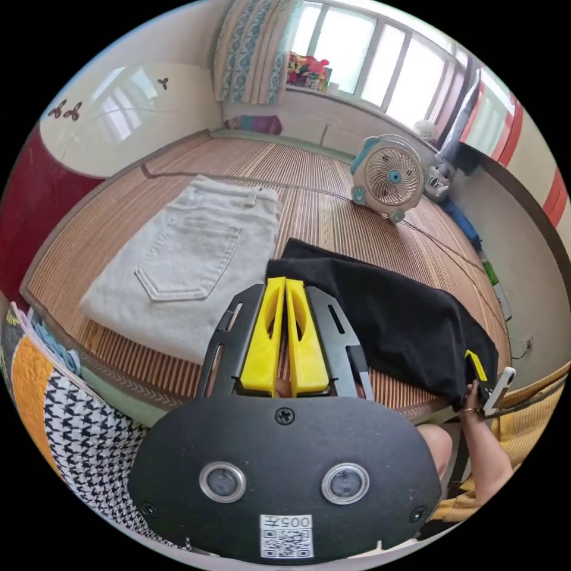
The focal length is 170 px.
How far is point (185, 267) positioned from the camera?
0.743ft

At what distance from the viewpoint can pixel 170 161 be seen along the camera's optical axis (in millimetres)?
630

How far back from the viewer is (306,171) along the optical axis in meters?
0.73

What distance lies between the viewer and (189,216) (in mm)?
277

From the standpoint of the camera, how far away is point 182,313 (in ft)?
0.64

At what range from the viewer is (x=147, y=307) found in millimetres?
186

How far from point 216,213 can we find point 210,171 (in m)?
0.54

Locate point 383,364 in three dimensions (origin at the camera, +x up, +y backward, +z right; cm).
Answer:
(-16.2, -30.3, 20.7)

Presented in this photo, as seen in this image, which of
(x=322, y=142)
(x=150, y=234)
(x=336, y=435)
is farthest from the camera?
(x=322, y=142)

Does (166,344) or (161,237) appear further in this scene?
(161,237)

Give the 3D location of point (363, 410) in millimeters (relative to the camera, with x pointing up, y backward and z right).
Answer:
(-43, -47, 27)

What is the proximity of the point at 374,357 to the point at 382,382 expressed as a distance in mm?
63

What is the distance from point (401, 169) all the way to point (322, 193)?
34.8 centimetres

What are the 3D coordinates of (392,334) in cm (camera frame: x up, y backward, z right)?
(-10.2, -32.5, 23.7)

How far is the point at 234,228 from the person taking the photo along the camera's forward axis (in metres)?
0.26

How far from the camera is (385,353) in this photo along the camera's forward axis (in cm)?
30.4

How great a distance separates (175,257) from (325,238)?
0.37 meters

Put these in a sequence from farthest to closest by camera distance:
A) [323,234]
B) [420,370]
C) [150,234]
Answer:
[323,234]
[420,370]
[150,234]

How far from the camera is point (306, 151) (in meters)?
0.97

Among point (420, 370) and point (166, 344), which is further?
point (420, 370)

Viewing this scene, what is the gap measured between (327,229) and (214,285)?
0.38m

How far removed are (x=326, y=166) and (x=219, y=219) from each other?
2.988ft
